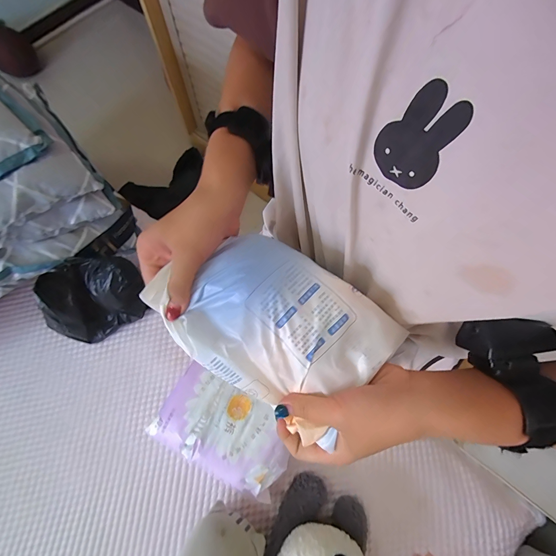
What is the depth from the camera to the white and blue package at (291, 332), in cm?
25.1
